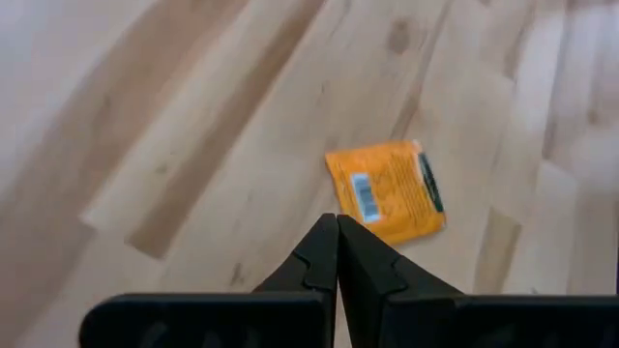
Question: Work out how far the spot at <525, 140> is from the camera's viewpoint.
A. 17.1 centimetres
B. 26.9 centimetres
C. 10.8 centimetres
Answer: B. 26.9 centimetres

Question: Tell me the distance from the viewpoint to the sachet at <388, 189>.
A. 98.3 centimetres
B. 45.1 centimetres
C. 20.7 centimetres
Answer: C. 20.7 centimetres

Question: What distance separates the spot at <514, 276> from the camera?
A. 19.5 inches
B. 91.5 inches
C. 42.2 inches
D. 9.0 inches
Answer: D. 9.0 inches

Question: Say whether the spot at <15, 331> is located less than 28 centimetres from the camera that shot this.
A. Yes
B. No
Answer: A. Yes

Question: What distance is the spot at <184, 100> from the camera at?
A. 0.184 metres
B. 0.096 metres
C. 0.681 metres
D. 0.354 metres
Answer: A. 0.184 metres

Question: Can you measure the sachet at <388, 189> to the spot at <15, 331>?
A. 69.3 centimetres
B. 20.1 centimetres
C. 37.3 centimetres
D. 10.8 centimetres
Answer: B. 20.1 centimetres

